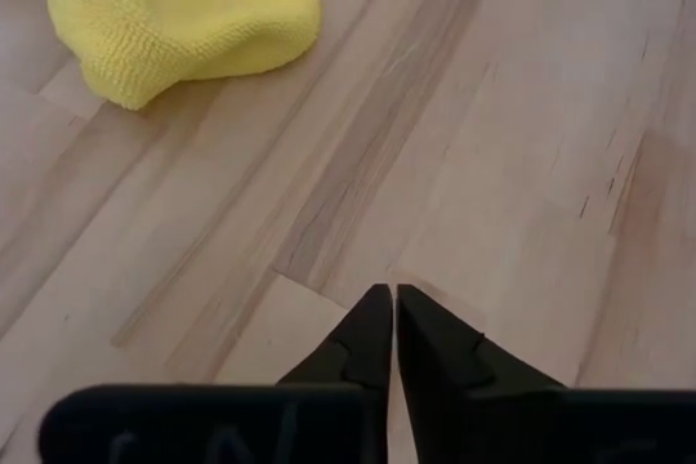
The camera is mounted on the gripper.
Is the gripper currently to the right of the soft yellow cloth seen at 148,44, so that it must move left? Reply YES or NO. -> YES
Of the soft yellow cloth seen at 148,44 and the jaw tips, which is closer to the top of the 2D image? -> the soft yellow cloth seen at 148,44
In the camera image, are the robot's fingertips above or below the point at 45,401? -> above
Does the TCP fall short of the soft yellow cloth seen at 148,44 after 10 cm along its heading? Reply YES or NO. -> NO
